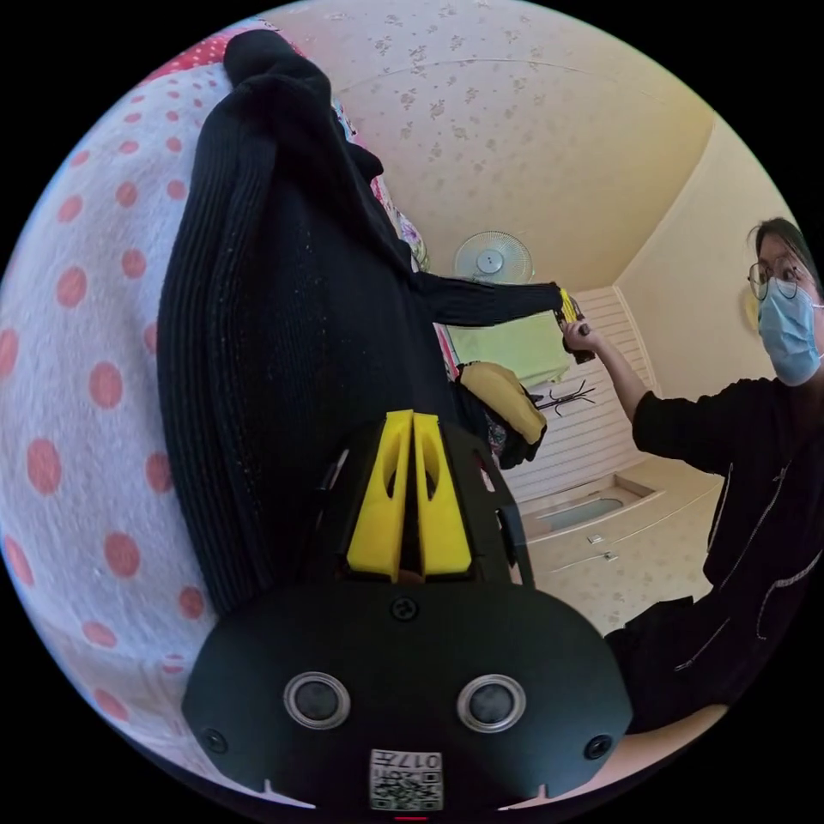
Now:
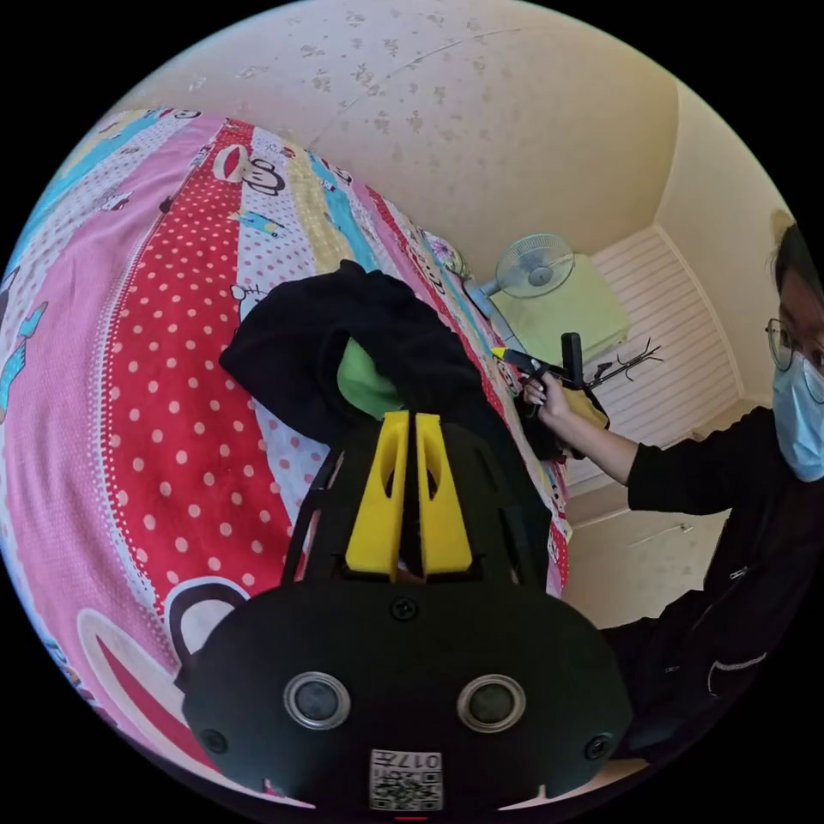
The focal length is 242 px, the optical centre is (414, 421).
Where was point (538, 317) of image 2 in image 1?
[481, 339]
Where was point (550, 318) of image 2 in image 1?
[492, 343]
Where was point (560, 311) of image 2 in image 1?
[504, 339]
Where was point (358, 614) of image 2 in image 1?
on the gripper
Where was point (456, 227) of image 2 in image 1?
[430, 222]
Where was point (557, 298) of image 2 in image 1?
[504, 325]
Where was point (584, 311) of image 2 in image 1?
[526, 343]
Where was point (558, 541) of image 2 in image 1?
hidden
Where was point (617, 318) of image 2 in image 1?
[557, 357]
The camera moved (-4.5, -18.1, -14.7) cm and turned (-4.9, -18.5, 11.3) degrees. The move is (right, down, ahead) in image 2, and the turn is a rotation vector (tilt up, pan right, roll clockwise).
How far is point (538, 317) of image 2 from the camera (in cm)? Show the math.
Match in image 1: (481, 339)
Lens distortion: too large to triangulate
Depth ~ 205.2 cm
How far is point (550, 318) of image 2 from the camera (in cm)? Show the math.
Match in image 1: (492, 343)
Lens distortion: too large to triangulate
Depth ~ 200.7 cm
